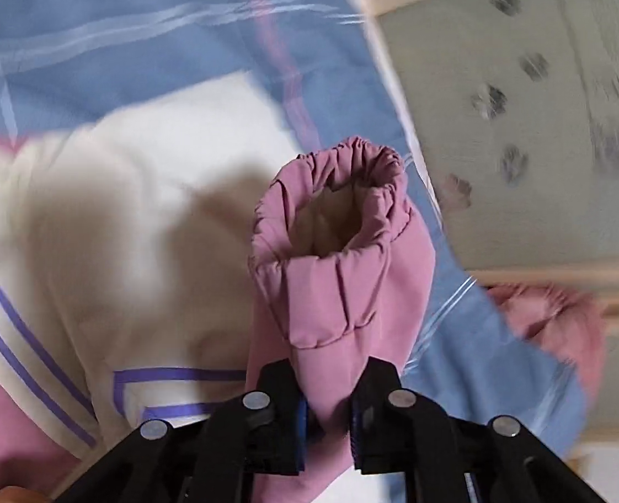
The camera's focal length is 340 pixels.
What's the distance to point (580, 279) from the camera position? In meters, please. Reply in plain English.
=> It's roughly 0.689 m from the lens.
Measure point (132, 417) to point (580, 279), straight line. In meters, please. Reply in plain English.
=> Straight line: 0.973 m.
What's the distance to point (132, 417) from the camera position? In meters, please. Reply in plain English.
=> Close to 0.166 m.
At what distance from the camera does point (334, 121) appear? In meters, please. Reply in plain English.
=> That's 0.449 m.
